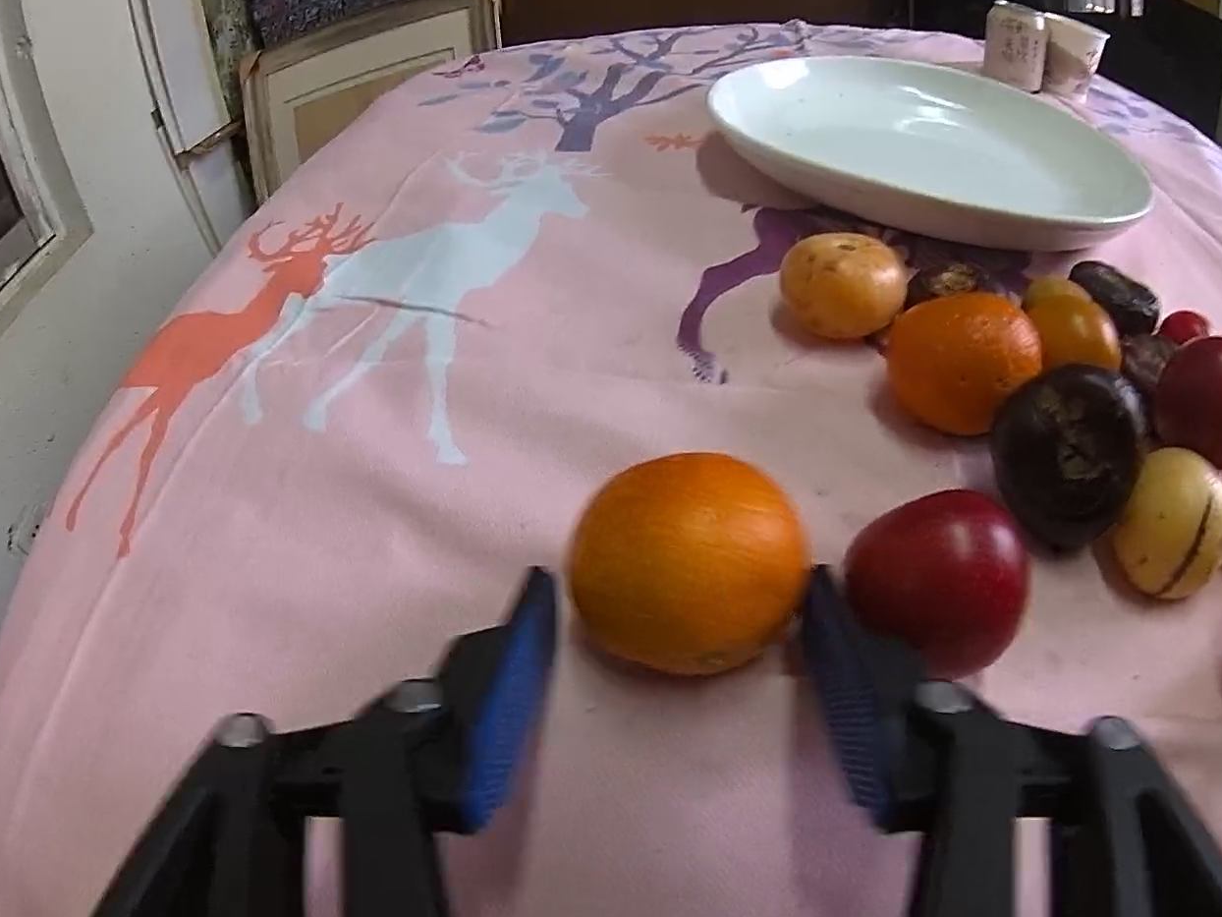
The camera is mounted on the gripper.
Input: Where should a text box go to avoid covering the red plum, left or right?
Output: left
Input: If the gripper were directly over the red plum but should be over the orange @ (689, 563), which way should it shift to correct the error, right or left?
Output: left
